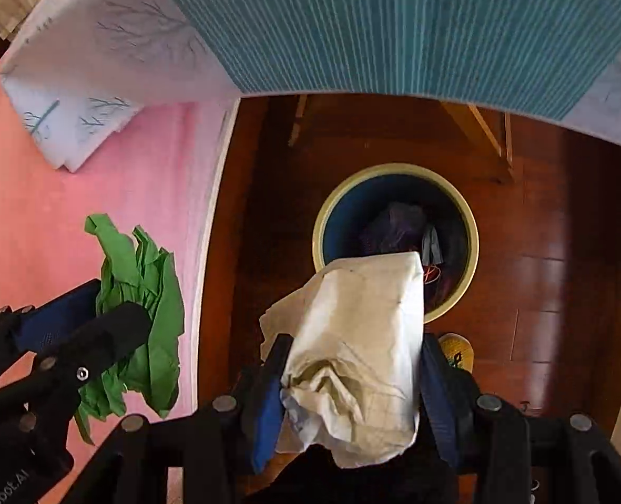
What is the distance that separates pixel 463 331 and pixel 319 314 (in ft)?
2.058

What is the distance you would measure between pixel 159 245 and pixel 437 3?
385mm

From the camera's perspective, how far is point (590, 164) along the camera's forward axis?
0.559 meters

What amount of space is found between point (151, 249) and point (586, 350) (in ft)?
2.801

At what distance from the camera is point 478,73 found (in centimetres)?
14.3

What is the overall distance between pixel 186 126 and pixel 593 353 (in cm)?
94.2

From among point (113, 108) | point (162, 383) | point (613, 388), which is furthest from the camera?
point (613, 388)

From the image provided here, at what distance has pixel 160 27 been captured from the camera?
13.9cm

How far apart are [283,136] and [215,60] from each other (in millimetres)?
613

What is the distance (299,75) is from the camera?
188 millimetres

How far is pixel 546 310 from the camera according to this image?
57.1cm

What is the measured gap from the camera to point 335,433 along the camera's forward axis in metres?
0.080

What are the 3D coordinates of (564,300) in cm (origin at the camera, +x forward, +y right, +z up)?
(55.9, 57.5, -11.2)

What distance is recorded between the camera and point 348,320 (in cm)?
9.9

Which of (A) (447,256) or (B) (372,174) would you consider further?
(A) (447,256)

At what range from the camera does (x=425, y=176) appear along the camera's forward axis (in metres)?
0.438

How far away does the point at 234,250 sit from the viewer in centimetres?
65.4

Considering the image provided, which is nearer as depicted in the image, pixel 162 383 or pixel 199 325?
pixel 162 383

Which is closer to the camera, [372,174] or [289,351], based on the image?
[289,351]

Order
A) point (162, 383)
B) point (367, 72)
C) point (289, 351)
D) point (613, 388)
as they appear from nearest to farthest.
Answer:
point (289, 351)
point (162, 383)
point (367, 72)
point (613, 388)

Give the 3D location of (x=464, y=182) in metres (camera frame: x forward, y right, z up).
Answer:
(0.648, 0.339, 0.158)

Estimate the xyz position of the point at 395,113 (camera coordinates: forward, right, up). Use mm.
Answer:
(702, 196, 334)

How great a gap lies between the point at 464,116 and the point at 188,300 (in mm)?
491
